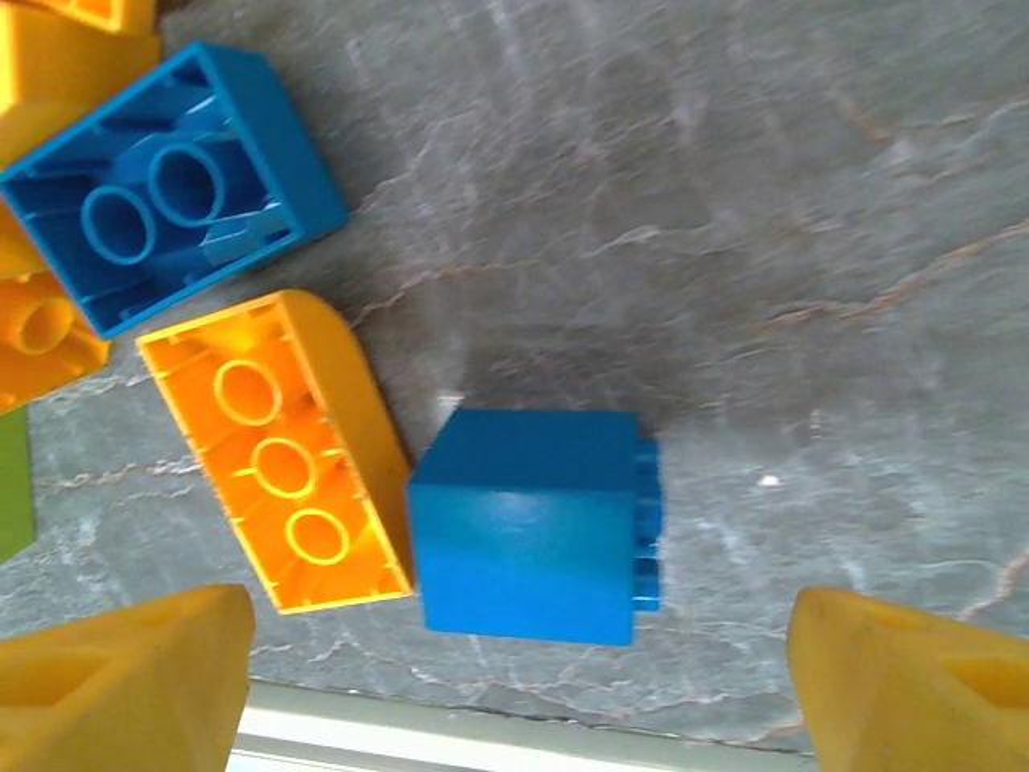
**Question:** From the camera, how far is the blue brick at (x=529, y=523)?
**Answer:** The distance from the camera to the blue brick at (x=529, y=523) is 104 millimeters.

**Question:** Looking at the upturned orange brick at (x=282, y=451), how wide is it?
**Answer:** Edge to edge, the upturned orange brick at (x=282, y=451) spans 36 millimeters.

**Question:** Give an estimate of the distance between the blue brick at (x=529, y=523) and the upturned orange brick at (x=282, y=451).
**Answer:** Between the blue brick at (x=529, y=523) and the upturned orange brick at (x=282, y=451), the distance is 53 millimeters.

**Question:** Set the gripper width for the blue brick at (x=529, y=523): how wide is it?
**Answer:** The blue brick at (x=529, y=523) measures 43 millimeters across.

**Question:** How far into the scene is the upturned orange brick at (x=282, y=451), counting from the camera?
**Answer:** The image puts the upturned orange brick at (x=282, y=451) at a depth of 123 millimeters.

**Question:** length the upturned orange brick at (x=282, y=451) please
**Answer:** Measured end to end, the upturned orange brick at (x=282, y=451) is approximately 63 millimeters.

